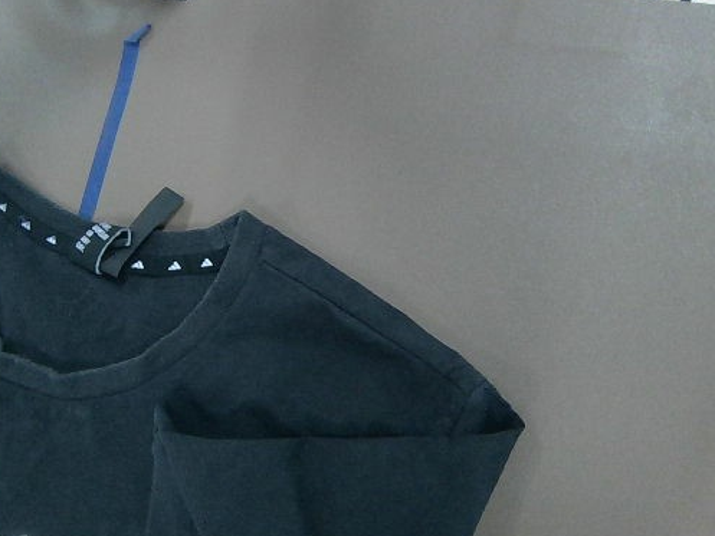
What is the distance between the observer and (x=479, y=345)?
0.323m

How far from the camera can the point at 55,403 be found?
0.351 meters

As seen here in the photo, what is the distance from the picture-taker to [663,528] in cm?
29.7

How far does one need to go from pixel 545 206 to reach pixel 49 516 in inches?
11.84

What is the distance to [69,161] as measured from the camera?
377 millimetres

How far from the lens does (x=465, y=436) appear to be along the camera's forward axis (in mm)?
309

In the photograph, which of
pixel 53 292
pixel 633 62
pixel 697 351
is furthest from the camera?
pixel 53 292

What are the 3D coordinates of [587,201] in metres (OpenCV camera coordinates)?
(0.110, -0.032, 0.323)

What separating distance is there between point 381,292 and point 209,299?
89 millimetres

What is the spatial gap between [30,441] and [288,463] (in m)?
0.147

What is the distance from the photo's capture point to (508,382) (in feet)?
1.045

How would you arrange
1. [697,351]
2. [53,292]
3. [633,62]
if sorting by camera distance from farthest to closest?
[53,292]
[633,62]
[697,351]

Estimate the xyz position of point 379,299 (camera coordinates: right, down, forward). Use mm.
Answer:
(11, 16, 328)

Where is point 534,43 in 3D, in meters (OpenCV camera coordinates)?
(0.089, -0.113, 0.337)

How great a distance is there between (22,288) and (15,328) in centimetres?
2.3

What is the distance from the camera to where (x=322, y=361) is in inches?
13.01

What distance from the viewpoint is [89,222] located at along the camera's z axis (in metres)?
0.366

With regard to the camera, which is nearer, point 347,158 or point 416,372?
point 416,372

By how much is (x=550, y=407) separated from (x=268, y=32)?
9.63 inches

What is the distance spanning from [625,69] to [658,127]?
0.033m

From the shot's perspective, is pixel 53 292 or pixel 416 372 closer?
pixel 416 372

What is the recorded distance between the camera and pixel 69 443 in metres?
0.348
